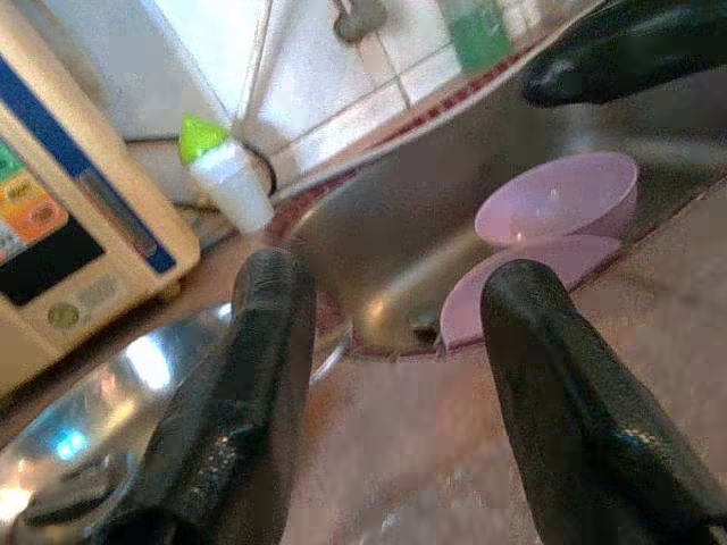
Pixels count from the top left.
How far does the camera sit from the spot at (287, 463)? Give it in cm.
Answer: 7.1
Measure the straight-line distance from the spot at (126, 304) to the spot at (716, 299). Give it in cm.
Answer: 35.7
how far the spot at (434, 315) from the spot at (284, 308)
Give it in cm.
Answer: 37.3
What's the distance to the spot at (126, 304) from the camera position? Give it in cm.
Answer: 34.8
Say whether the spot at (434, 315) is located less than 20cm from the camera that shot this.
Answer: No
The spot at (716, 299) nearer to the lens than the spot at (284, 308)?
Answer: No
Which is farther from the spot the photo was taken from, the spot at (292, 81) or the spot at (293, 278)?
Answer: spot at (292, 81)
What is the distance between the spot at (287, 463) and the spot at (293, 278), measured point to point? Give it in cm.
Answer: 3.7
